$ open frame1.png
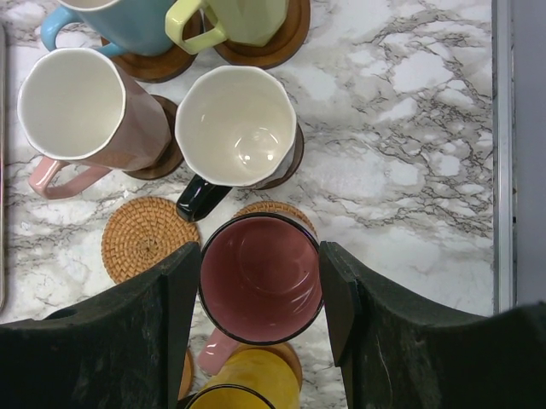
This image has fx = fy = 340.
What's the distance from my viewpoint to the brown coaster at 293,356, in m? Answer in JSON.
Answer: {"answer_m": 0.336}
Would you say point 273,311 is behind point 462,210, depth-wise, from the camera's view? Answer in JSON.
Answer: {"answer": false}
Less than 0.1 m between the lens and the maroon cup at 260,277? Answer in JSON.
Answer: {"answer": false}
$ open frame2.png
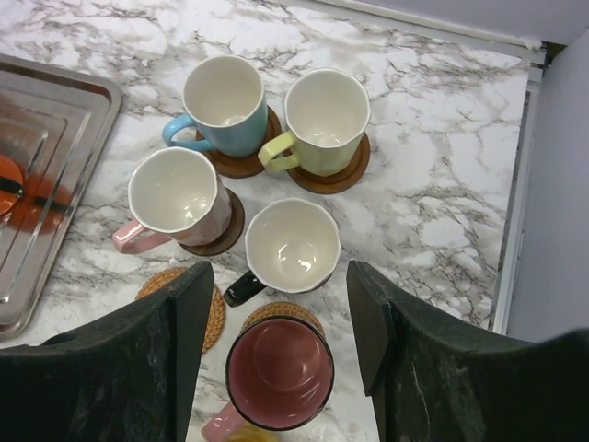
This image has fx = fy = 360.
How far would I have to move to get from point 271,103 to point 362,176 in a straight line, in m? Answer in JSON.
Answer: {"answer_m": 0.156}
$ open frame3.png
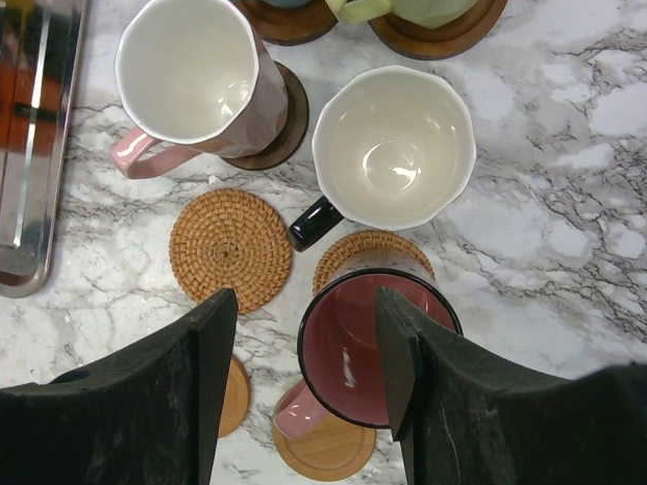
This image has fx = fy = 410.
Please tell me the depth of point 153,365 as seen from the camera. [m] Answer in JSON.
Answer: {"answer_m": 0.079}
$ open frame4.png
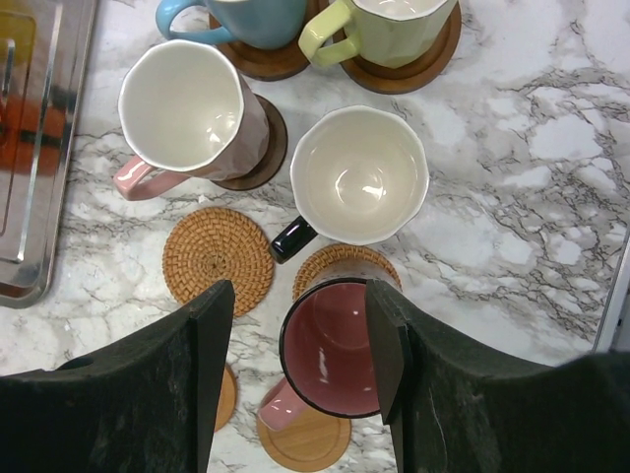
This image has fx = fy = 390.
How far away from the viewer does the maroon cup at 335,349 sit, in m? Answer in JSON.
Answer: {"answer_m": 0.341}
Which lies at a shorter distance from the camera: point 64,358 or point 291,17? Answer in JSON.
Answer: {"answer": "point 291,17"}
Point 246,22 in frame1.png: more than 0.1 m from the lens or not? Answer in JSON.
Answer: {"answer": true}
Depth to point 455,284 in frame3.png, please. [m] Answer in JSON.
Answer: {"answer_m": 0.328}
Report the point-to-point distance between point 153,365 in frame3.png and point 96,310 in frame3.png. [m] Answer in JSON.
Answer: {"answer_m": 0.345}
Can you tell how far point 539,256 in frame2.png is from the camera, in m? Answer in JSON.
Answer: {"answer_m": 0.419}
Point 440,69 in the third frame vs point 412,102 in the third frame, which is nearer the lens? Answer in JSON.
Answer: {"answer": "point 412,102 in the third frame"}
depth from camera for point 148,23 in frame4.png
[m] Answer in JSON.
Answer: {"answer_m": 0.364}
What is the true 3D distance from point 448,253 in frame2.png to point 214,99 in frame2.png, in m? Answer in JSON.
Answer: {"answer_m": 0.323}
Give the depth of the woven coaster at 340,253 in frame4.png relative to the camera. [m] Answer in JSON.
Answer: {"answer_m": 0.352}
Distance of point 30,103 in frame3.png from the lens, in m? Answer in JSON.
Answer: {"answer_m": 0.365}
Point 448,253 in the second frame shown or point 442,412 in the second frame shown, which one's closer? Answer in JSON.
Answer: {"answer": "point 442,412 in the second frame shown"}
